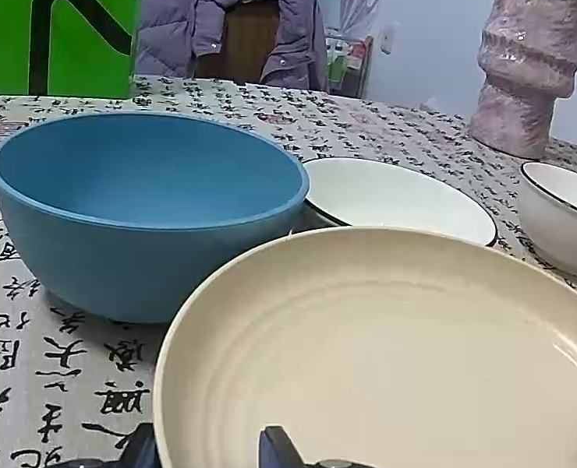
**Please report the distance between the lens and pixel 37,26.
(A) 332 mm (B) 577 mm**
B

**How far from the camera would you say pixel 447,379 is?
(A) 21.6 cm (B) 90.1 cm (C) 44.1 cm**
A

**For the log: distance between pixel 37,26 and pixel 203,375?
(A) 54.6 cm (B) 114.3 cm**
A

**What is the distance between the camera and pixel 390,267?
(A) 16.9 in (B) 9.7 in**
B

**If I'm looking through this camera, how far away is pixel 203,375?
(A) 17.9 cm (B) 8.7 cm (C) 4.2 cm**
A

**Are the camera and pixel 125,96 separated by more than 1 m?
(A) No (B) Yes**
A

